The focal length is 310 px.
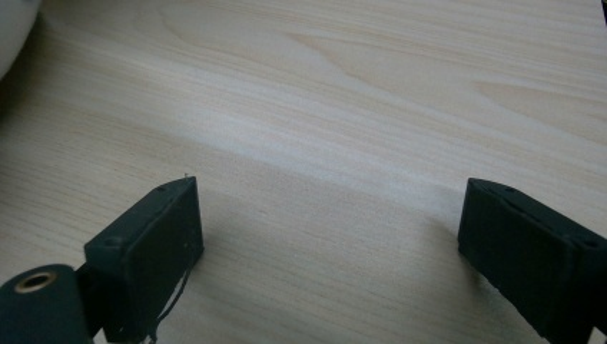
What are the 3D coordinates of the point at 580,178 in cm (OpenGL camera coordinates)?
(10.1, -0.2, -11.2)

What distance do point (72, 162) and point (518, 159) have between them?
16.7cm

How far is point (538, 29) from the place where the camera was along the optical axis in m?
0.15

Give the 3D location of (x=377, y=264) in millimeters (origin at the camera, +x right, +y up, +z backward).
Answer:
(23, -29, -97)

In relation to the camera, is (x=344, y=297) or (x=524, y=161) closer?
(x=344, y=297)

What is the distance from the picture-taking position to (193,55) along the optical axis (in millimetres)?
143

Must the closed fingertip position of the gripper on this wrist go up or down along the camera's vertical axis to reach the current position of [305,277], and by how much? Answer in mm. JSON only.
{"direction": "down", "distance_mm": 26}

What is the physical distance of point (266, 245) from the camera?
0.10 meters

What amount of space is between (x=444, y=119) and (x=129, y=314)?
12.1 cm

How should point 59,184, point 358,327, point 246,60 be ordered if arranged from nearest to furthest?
point 358,327
point 59,184
point 246,60

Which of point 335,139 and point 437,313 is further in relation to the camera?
point 335,139

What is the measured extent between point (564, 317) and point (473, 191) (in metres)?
0.03

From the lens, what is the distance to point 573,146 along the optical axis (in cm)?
11.8

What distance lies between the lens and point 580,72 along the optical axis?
0.451 feet

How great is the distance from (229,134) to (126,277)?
7.6cm

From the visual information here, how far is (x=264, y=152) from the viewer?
0.385 ft

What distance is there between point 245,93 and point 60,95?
0.258ft

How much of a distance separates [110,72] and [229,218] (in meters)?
0.09

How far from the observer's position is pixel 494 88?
13.3cm

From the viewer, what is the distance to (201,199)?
4.23 inches

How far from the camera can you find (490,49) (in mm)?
145

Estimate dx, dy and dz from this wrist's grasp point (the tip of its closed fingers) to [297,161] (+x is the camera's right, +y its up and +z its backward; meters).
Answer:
(-0.011, 0.010, -0.003)

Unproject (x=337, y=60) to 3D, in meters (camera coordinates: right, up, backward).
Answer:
(0.016, 0.050, -0.141)

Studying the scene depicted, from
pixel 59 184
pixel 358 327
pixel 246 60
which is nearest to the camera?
pixel 358 327

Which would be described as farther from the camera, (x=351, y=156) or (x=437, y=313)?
(x=351, y=156)

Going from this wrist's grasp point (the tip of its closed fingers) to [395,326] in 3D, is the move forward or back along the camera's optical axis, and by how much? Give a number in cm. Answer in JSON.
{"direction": "back", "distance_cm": 2.3}

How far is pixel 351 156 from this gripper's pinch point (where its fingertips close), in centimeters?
1.6
